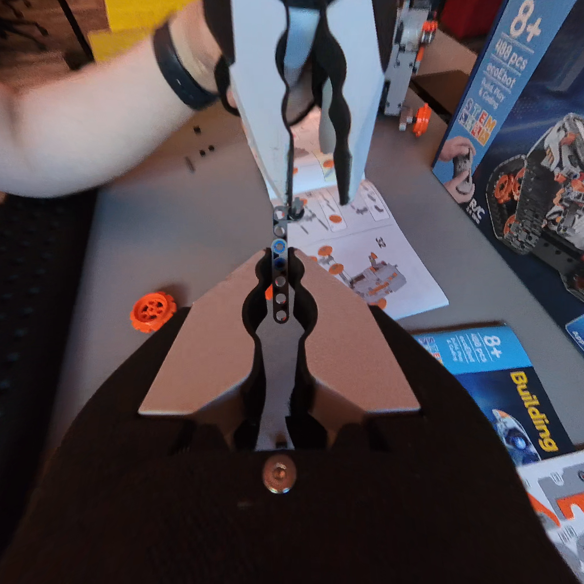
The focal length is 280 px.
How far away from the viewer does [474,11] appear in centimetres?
206.8

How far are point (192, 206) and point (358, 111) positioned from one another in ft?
0.849

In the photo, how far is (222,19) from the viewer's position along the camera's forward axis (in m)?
0.119

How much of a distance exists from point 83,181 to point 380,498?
0.372 meters

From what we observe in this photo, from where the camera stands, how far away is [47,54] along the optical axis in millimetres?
2287

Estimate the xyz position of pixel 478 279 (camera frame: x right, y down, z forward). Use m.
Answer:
(0.178, -0.014, 0.277)

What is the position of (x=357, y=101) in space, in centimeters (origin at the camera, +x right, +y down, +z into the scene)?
(3.0, -9.0, 12.8)

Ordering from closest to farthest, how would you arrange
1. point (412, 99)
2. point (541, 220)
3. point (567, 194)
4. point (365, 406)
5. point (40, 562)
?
1. point (40, 562)
2. point (365, 406)
3. point (567, 194)
4. point (541, 220)
5. point (412, 99)

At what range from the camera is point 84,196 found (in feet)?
1.074

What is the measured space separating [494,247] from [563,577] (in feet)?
1.023

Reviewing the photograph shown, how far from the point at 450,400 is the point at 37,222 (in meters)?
0.404

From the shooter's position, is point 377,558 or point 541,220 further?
point 541,220

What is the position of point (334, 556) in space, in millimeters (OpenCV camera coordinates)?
(6, 38, 44)

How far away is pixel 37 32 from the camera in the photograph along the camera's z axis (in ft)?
8.454

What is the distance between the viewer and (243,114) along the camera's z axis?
4.98 inches

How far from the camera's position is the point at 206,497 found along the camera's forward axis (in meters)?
0.049

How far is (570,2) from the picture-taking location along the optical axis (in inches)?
7.15

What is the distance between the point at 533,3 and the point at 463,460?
31.9 centimetres

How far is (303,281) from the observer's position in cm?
10.8

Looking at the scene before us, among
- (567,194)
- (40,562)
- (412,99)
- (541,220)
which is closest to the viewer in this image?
(40,562)

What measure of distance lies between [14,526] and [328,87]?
0.323 m

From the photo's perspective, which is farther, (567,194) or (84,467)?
(567,194)

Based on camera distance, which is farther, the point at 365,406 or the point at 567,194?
the point at 567,194
